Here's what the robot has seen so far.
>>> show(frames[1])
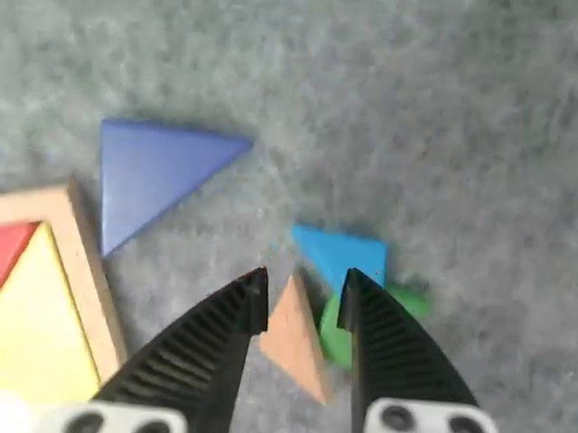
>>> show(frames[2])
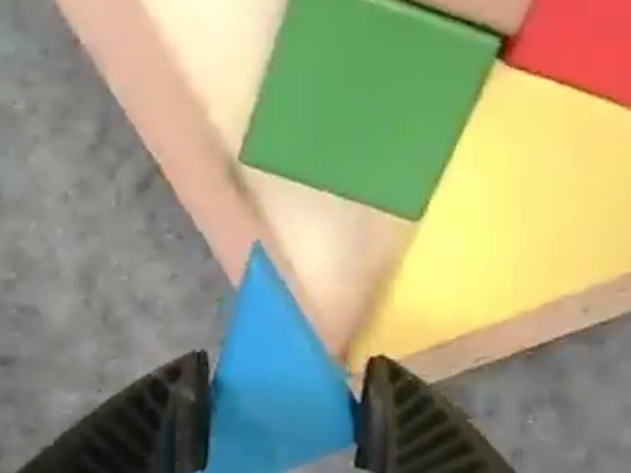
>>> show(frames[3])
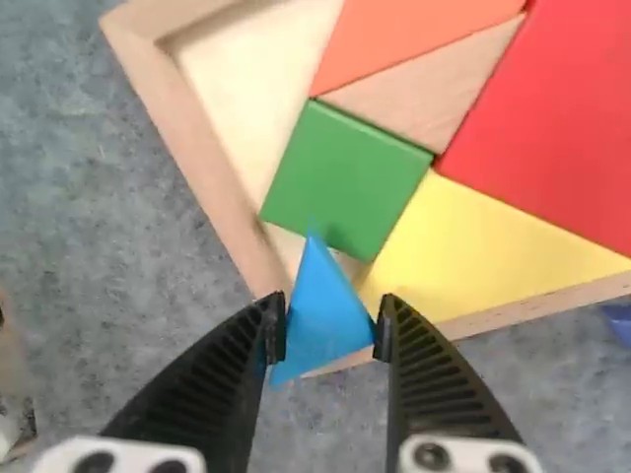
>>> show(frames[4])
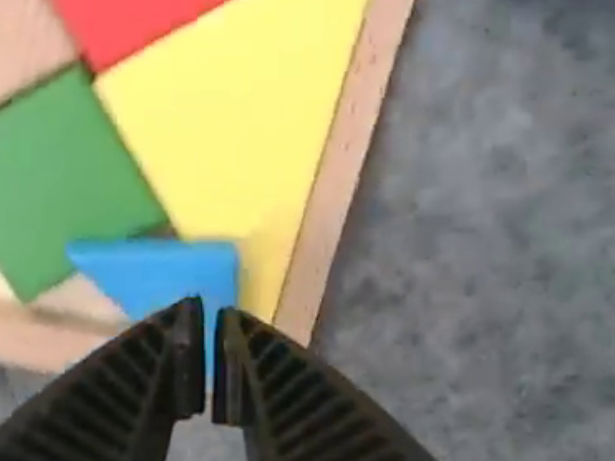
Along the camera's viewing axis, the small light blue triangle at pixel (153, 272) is 5.8 inches out.
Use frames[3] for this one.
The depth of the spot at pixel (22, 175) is 5.1 inches.
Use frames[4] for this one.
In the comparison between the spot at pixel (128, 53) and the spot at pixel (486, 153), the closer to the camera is the spot at pixel (128, 53).
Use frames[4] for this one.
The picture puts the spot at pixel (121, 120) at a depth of 5.8 inches.
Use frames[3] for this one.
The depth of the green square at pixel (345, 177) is 4.6 inches.
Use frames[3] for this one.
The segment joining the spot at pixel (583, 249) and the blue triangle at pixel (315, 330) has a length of 3.1 inches.
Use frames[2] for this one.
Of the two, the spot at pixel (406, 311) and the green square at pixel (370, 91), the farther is the spot at pixel (406, 311).
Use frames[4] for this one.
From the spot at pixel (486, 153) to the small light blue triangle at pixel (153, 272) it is 3.1 inches.
